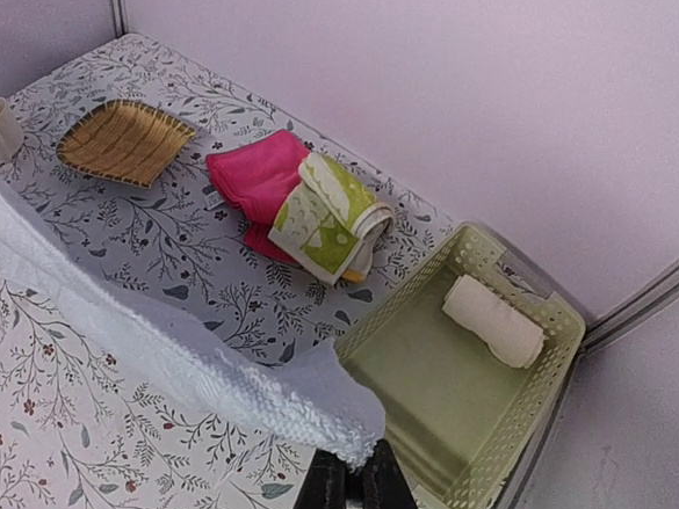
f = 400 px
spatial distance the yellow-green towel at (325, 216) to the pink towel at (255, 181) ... 116 mm
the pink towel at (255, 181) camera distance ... 529 mm
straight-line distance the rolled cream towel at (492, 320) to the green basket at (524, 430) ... 139 mm
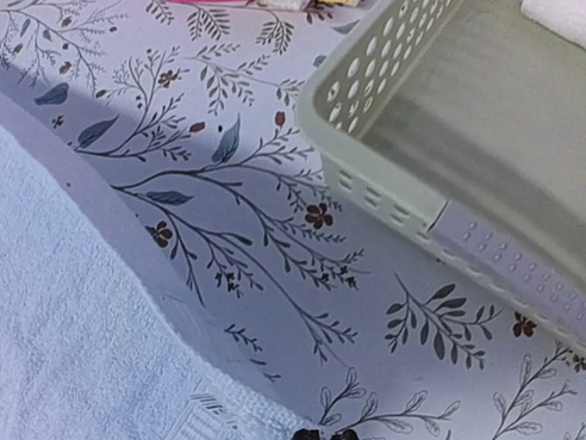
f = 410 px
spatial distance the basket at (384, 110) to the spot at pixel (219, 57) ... 112 mm
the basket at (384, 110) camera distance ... 226 mm
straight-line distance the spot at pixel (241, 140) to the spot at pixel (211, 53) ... 72 mm
